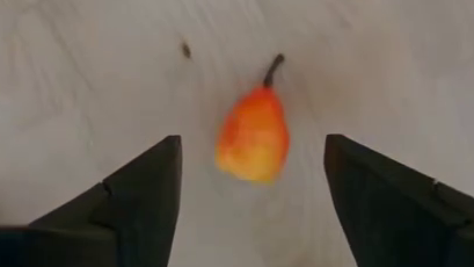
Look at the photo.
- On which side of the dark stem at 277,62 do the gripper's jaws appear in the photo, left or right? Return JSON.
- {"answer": "left"}
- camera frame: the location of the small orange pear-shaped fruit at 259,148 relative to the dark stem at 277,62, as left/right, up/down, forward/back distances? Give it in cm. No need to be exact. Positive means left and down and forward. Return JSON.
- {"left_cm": 1, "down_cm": 3, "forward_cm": -2}
